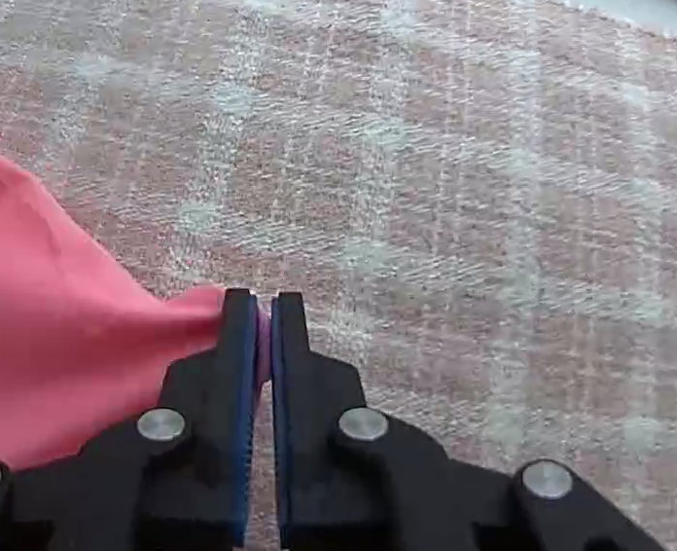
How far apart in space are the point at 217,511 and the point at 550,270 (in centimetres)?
12.8

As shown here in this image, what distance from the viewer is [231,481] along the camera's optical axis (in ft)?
0.252

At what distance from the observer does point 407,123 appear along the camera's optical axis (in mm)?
175

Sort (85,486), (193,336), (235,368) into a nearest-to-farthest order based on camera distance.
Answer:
(85,486)
(235,368)
(193,336)

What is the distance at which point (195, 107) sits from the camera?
0.167 metres

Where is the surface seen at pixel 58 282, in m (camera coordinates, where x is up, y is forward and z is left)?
(-0.004, 0.131, 0.065)

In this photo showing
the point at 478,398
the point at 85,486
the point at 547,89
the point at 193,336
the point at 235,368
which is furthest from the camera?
the point at 547,89

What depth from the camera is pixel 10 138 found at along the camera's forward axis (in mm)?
156

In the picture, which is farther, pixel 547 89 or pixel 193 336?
pixel 547 89

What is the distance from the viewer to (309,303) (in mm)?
158

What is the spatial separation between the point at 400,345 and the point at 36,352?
0.092 m

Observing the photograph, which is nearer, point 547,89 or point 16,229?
point 16,229

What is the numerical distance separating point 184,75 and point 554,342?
13.5 centimetres

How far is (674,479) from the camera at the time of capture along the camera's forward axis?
0.160 m

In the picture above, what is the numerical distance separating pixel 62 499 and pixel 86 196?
10.7cm

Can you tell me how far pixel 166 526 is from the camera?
70mm

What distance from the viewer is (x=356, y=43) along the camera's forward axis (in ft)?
0.590

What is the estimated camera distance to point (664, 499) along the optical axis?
15.8 centimetres

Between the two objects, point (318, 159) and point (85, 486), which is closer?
point (85, 486)

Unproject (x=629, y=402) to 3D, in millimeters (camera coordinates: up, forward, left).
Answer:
(-42, 164, -88)

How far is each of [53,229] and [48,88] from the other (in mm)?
54

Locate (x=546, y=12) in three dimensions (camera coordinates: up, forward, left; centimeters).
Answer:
(9.2, 19.5, -7.9)
